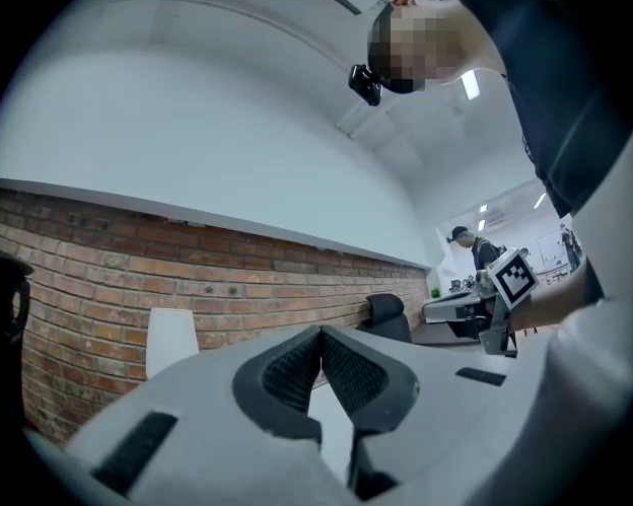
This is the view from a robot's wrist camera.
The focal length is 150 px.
### Which of the two, the surface at x=265, y=225 or the surface at x=433, y=250, is further from the camera?
the surface at x=433, y=250

### From where this photo was taken, how far away is the surface at x=446, y=334?
roughly 938 millimetres

### Where along the depth axis is the surface at x=323, y=320, counting from the camera?
roughly 720 millimetres

### Estimate the true distance between the surface at x=443, y=207 and the surface at x=290, y=158.
roughly 2495 millimetres

### Which has the larger distance to the camera, the surface at x=290, y=158 or the surface at x=443, y=207?
the surface at x=443, y=207

### From this vantage point, how far off is the surface at x=434, y=326?
roughly 1246 millimetres

### Estimate the true distance between the surface at x=446, y=334 and the surface at x=434, y=326.
roughly 348 millimetres

### How far do you reckon the surface at x=265, y=225 is from the surface at x=433, y=250?
roughly 2517 millimetres

